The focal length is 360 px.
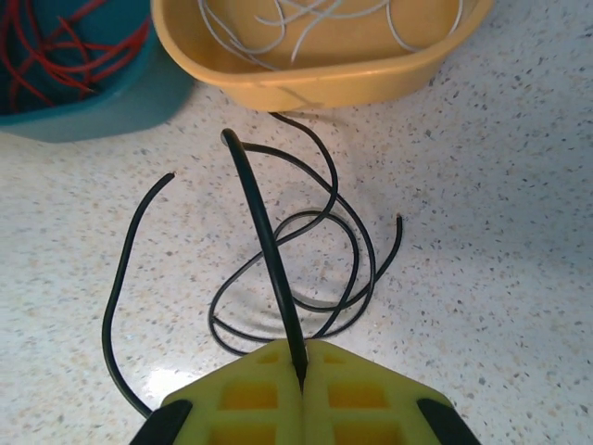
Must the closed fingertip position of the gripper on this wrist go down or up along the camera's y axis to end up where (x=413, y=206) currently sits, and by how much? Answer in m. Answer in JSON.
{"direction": "up", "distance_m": 0.046}

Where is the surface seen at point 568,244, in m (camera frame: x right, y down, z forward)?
(0.148, 0.010, 0.196)

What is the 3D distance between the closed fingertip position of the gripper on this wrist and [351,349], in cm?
13.0

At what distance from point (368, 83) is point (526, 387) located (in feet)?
0.59

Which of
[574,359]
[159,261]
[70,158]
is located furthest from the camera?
[70,158]

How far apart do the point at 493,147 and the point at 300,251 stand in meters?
0.13

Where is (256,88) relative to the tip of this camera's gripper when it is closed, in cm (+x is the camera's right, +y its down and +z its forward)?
(-2.1, -10.1, 8.1)

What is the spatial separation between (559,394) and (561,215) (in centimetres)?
9.6

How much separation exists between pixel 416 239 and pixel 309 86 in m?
0.10

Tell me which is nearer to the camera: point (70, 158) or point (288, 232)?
point (288, 232)

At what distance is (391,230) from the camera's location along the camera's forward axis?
8.46 inches

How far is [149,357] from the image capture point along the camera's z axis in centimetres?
23.7

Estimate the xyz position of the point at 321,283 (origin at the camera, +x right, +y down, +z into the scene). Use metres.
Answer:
(0.014, 0.034, 0.220)

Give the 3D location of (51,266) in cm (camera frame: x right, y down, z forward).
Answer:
(-17.7, 2.9, 25.9)

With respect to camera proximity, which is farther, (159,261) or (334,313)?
(159,261)

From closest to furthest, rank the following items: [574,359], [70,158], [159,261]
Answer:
[574,359] → [159,261] → [70,158]

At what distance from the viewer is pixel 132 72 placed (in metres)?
0.18

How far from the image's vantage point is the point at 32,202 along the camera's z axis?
267mm

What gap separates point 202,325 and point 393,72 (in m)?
0.18

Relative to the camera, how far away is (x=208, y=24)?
0.704 ft

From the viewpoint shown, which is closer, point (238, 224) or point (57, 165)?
point (238, 224)

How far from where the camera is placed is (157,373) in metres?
0.23

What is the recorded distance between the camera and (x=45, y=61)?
9.97 inches

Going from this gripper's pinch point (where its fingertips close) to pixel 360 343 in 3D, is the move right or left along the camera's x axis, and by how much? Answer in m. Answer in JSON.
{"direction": "right", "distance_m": 0.036}

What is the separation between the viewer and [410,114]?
219mm

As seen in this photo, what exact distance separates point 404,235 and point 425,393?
0.16 metres

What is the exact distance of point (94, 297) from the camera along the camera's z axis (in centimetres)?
25.0
